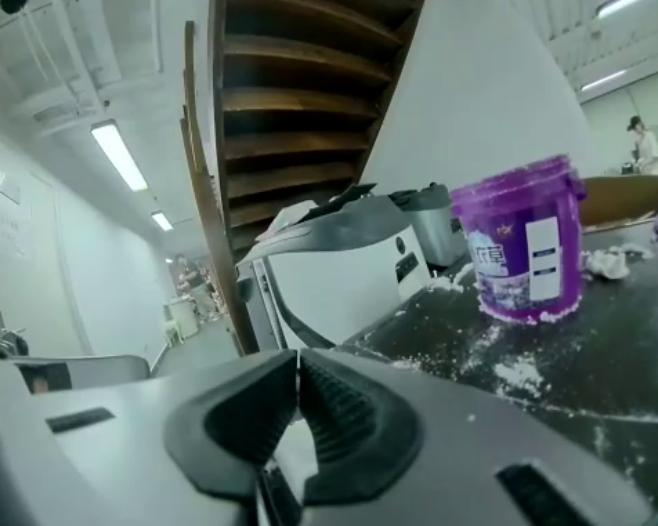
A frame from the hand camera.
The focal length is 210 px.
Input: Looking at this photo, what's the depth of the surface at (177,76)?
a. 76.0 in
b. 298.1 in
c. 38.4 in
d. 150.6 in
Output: c
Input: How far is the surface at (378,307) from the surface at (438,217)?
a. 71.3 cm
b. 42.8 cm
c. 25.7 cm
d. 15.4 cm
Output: a
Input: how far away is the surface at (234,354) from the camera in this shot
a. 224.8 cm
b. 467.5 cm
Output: a
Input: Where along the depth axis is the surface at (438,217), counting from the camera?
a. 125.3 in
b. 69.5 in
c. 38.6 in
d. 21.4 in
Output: c
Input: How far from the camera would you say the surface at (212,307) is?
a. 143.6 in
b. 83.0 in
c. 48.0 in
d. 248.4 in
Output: a
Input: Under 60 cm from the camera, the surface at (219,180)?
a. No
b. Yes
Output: a
